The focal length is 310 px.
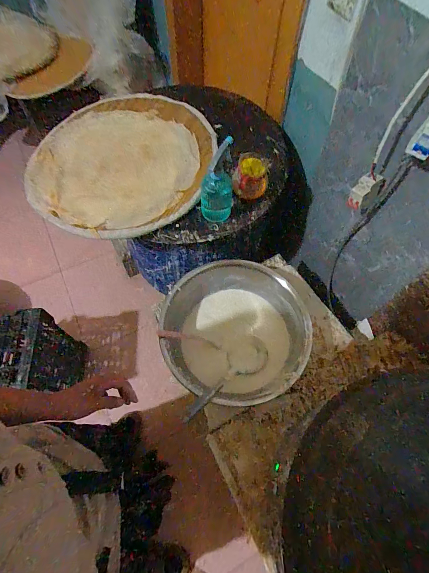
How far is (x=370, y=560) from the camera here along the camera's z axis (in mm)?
583

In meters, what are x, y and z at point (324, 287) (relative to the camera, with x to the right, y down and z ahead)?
(0.408, 0.003, 1.147)

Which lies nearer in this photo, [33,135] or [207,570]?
[207,570]

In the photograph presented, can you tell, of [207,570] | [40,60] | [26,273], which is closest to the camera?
[207,570]

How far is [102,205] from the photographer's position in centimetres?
83.3

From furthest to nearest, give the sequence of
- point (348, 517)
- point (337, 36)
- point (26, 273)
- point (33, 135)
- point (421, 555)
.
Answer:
point (33, 135)
point (26, 273)
point (337, 36)
point (348, 517)
point (421, 555)

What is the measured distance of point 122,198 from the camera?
0.857 meters

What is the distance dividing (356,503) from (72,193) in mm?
1022

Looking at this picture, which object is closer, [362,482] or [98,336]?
[362,482]

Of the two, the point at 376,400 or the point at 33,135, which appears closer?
the point at 376,400

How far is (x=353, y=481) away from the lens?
2.320ft

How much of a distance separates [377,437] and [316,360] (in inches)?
9.20

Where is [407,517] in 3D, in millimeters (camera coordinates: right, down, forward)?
(391, 467, 625)

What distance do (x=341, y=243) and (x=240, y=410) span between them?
2.054ft

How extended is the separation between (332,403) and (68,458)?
2.114 ft

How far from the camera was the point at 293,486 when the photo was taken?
71.7cm

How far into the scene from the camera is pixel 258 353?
0.873 meters

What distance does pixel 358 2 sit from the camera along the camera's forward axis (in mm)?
677

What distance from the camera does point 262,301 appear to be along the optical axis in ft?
3.073

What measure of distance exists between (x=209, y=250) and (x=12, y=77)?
1.279m

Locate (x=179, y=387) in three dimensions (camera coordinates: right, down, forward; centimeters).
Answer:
(-15.5, 45.4, 138.9)

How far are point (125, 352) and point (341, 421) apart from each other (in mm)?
1014

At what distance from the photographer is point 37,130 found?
170.4cm
